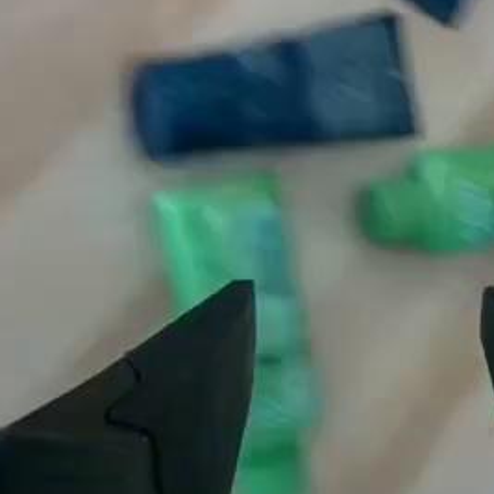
If a laser pointer held at the dark navy packet seen at [308, 87] put its dot on the green tube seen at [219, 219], in which direction across the image was it shining, right or left?
1. right
2. left
=> 2.
If a robot misplaced the green tube onto the green bottle seen at [485, 197]'s location, which direction in the image fixes it, right or left?
1. left
2. right
=> 1.
In a horizontally flipped copy of this photo, which side of the green bottle seen at [485, 197] would the dark navy packet seen at [308, 87] be on: left or right?
1. right
2. left
=> 1.
Scanning the photo from top to bottom, which of the dark navy packet seen at [308, 87] or the green bottle seen at [485, 197] would you reach first?
1. the green bottle
2. the dark navy packet
=> 2.
